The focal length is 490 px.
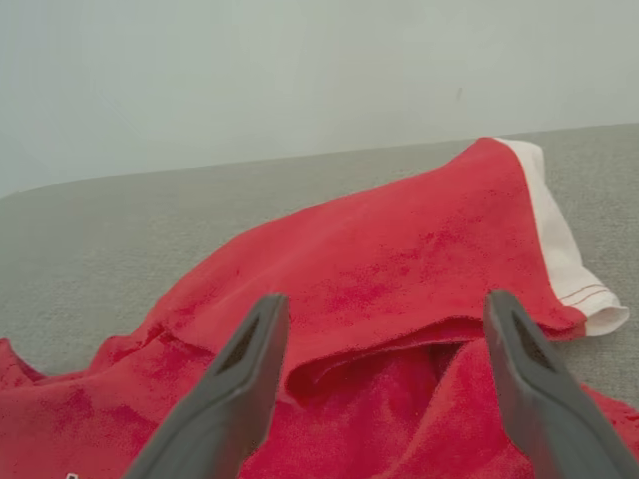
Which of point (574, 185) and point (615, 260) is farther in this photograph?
point (574, 185)

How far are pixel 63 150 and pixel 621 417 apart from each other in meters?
0.848

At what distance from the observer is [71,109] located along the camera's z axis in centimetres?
77.6

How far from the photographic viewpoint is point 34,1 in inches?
28.11

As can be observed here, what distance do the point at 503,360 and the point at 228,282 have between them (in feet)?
0.570

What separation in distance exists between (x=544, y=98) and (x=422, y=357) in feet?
1.525

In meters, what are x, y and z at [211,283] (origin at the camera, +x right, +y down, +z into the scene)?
(-0.051, 0.022, 0.245)

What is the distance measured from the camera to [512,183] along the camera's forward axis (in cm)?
19.7

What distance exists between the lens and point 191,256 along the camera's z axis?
329 mm

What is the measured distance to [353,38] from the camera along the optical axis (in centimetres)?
59.0

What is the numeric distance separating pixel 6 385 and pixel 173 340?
0.273 ft

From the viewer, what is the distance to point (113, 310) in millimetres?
299

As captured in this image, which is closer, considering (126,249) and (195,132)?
(126,249)

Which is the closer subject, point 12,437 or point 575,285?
point 575,285

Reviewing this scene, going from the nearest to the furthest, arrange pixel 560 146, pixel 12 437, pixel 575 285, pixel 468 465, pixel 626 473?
pixel 626 473 < pixel 468 465 < pixel 575 285 < pixel 12 437 < pixel 560 146

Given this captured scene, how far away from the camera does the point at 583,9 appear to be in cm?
48.8

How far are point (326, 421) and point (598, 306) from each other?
11.4 cm

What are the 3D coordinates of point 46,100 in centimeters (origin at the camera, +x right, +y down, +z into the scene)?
(-38.3, -19.4, 78.5)

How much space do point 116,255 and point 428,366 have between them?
0.253 m

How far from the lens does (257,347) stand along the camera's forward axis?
9.4 centimetres

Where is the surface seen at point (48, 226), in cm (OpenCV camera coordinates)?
(-22.2, -0.9, 44.8)

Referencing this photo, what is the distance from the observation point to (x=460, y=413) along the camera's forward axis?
0.446 feet

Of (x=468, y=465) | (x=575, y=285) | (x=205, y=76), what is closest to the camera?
(x=468, y=465)
